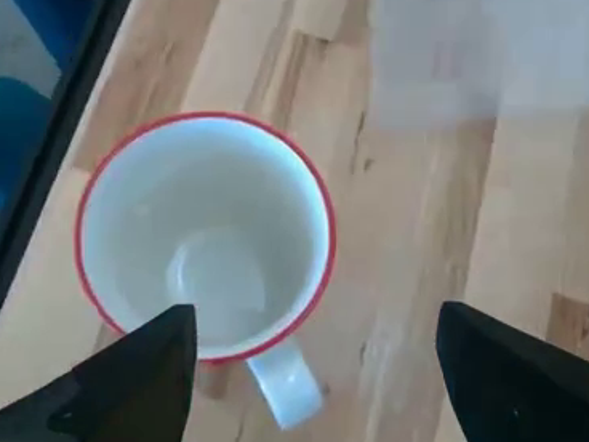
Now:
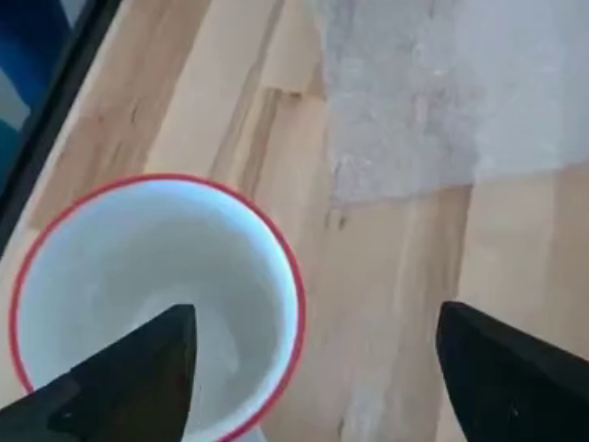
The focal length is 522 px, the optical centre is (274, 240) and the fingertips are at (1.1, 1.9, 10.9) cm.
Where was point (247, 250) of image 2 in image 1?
[281, 188]
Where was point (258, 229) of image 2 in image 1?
[294, 163]
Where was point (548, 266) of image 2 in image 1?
[565, 206]
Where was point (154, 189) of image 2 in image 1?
[195, 127]
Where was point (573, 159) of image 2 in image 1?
out of view
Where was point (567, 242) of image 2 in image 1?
[585, 183]
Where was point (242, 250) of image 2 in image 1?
[277, 188]
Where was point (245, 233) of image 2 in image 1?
[282, 166]
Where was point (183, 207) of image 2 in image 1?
[222, 145]
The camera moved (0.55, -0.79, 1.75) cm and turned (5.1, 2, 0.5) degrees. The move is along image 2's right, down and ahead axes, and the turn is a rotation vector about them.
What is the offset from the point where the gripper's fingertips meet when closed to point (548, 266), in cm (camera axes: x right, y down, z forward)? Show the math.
Match in image 1: (565, 206)
Lens distortion: small
With the camera's turn undone = (565, 206) rotated by (-5.1, -2, -0.5) degrees = (541, 250)
Parallax in y = 250 - 266 = -16 px
Pixels from centre = 250 - 240 = 10 px
Depth = (focal length * move down - pixels from centre * move ahead) / parallax = (522 * (-0.79) - 10 * 1.75) / (-16) = (-412.38 - 17.5) / (-16) = -429.88 / (-16) = 26.9 cm
Right of the camera = (x - centre x) * depth / focal length = (548 - 274) * 26.9 / 522 = 14.1 cm
Down from the camera = (y - centre y) * depth / focal length = (266 - 240) * 26.9 / 522 = 1.3 cm
Offset = (right, down, depth) - fingertips = (14.1, 1.3, 26.9) - (1.1, 1.9, 10.9) = (13.0, -0.6, 16.0) cm
Would closing now pinch that exact spot? no
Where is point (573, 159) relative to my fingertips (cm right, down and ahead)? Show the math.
Match in image 1: out of view, so can't triangulate
Estimated depth: about 29.9 cm
Right of the camera: about 17.3 cm
Down from the camera: about -4.7 cm
Offset = (right, down, depth) - fingertips = (17.3, -4.7, 29.9) - (1.1, 1.9, 10.9) = (16.2, -6.6, 19.0) cm
Would closing now pinch that exact spot? no
